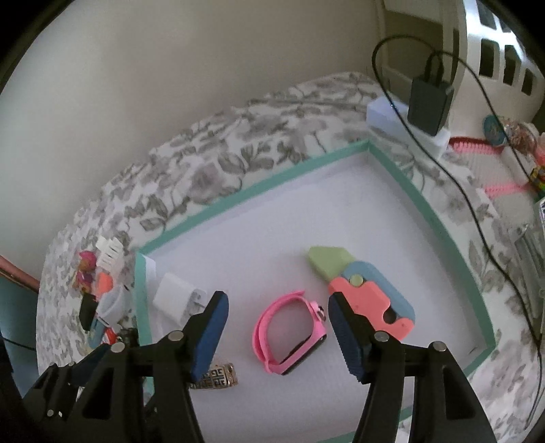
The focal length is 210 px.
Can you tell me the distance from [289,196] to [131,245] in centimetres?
24.5

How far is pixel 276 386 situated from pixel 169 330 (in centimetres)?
12.5

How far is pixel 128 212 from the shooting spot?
1.005ft

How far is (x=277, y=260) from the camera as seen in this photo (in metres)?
0.188

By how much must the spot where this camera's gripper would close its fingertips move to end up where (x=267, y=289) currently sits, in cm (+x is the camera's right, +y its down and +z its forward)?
(-0.8, 0.7, 5.0)

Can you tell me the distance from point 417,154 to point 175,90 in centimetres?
46.3

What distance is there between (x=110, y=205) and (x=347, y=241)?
468 mm

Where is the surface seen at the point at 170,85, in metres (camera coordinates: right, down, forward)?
(-0.225, -0.329, 0.311)

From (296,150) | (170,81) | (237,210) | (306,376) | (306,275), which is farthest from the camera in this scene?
(170,81)

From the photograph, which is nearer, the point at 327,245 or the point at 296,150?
the point at 327,245

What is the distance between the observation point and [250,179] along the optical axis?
24.7cm

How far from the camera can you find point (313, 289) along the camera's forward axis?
0.168 metres

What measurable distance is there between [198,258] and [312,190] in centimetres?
14.0

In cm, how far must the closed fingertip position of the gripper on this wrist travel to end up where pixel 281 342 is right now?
5.3

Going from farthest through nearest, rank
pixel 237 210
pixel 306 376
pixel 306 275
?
1. pixel 237 210
2. pixel 306 275
3. pixel 306 376

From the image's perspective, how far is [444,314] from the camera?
0.407 ft

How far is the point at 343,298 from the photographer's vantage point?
4.02 inches

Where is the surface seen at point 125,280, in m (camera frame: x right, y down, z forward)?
(-0.218, 0.058, 0.242)

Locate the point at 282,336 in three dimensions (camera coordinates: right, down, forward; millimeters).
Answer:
(5, 78, 157)

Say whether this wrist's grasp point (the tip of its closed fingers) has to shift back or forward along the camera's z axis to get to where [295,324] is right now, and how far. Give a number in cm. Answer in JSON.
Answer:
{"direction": "forward", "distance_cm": 2.9}

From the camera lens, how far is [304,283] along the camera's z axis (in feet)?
0.567

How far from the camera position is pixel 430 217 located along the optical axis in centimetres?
14.4

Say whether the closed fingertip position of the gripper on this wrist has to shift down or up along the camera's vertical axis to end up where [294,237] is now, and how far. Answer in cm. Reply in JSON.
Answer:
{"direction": "up", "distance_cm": 3.9}

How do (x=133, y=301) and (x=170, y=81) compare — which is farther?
(x=170, y=81)

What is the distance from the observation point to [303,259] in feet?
0.597

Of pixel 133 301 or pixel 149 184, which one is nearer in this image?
pixel 133 301

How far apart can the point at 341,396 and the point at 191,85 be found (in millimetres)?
545
